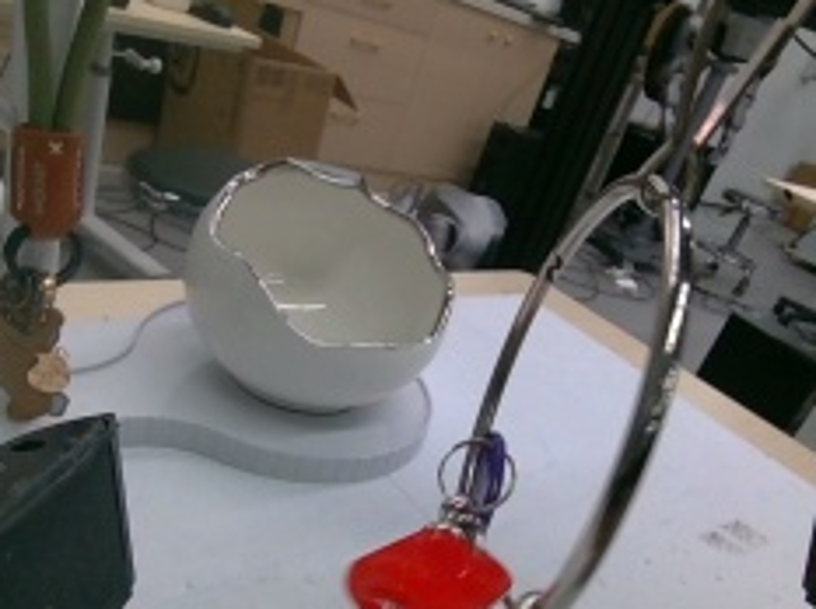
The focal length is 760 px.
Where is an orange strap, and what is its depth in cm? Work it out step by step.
Position in the image: (43, 180)
Opposite edges: (47, 131), (47, 236)
Size in pixels = 236 - 131 = 105 px
Real size ≈ 3.5 cm
Distance = focal length · real size / size in pixels = 760 · 3.5 / 105 = 25.3 cm
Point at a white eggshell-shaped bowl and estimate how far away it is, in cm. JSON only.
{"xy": [316, 292], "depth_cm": 43.9}
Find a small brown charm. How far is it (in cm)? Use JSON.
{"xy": [22, 351], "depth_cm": 29.1}
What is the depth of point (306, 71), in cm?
210.7
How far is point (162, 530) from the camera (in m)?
0.305
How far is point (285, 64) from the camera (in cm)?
207.5
